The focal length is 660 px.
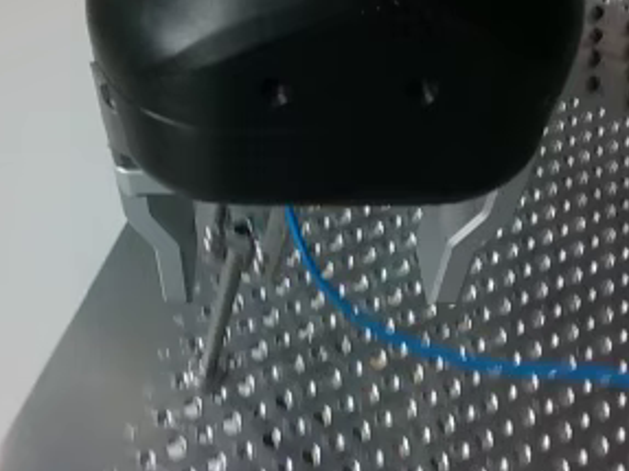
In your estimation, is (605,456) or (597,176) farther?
(597,176)

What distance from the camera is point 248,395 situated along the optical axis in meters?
0.32

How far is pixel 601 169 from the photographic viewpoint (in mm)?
466

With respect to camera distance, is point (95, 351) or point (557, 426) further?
point (557, 426)

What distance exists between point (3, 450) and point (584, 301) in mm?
321

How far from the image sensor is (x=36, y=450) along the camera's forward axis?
0.28m

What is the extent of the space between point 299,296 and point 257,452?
8.7cm

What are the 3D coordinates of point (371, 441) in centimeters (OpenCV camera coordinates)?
(2.8, 10.0, 32.4)

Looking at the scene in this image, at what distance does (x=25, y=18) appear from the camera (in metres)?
0.43

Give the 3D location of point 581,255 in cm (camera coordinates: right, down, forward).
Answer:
(16.2, 1.2, 42.1)

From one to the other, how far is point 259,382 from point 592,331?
0.20 meters

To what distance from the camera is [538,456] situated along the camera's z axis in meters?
0.34

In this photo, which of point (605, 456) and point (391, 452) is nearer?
point (391, 452)

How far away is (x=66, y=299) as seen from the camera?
0.33 m

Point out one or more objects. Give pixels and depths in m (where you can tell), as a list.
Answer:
- cable (448, 355)
- post (224, 305): 0.263 m

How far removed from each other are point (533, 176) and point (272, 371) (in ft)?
0.74

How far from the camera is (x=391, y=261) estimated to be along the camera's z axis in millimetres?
385

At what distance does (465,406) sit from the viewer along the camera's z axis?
0.35 meters
